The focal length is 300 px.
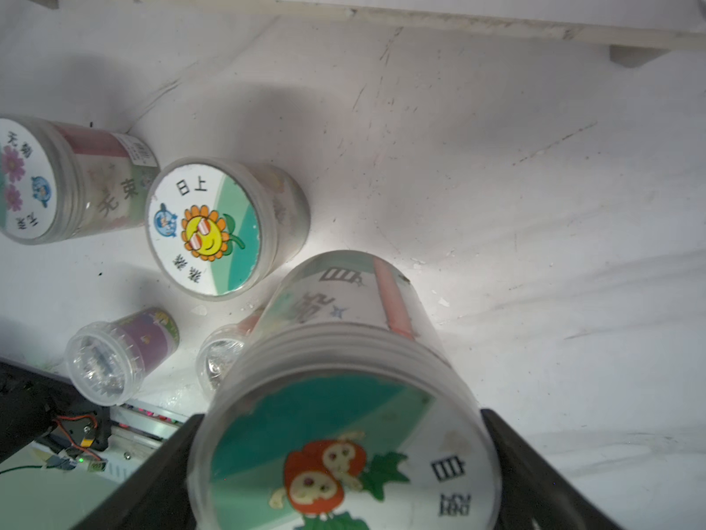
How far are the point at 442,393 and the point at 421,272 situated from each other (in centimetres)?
18.1

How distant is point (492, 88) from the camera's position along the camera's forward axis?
20.8 centimetres

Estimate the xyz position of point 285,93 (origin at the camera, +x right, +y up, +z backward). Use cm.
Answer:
(-5.4, 12.6, -23.0)

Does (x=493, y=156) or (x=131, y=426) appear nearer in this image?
(x=493, y=156)

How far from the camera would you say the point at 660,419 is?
0.796 feet

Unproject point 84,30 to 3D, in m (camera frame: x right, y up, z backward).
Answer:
(-0.237, 0.192, -0.245)

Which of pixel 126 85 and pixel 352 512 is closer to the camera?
pixel 352 512

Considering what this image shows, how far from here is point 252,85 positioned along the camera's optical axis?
23.3 cm

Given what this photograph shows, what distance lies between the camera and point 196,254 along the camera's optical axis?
0.180 m

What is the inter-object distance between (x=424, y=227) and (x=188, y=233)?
16.8cm

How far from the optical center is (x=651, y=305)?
0.737 ft

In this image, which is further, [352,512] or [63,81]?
[63,81]

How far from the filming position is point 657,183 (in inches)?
8.11

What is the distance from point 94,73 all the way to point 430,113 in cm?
29.8

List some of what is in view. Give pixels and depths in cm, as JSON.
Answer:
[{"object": "sunflower-lidded jar", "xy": [204, 230], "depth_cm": 17.5}, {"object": "seed container", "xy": [333, 358], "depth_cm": 6.8}]

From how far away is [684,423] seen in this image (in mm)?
241

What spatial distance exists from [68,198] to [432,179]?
0.258 meters

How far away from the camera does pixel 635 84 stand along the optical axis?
0.195 m
